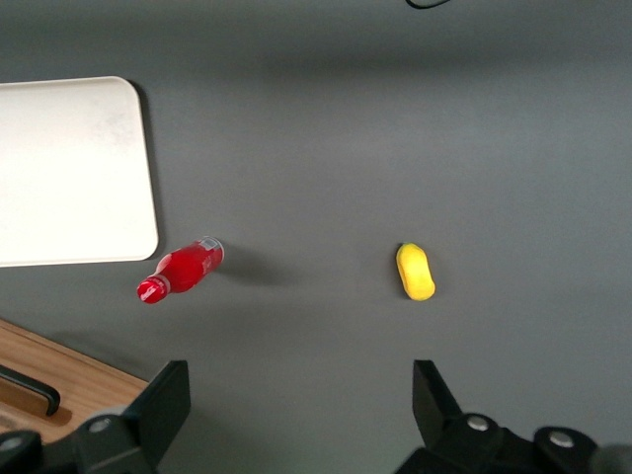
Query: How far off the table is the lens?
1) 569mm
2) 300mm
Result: 1
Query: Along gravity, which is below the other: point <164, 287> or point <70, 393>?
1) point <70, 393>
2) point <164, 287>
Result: 1
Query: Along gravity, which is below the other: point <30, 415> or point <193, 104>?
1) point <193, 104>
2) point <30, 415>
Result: 1
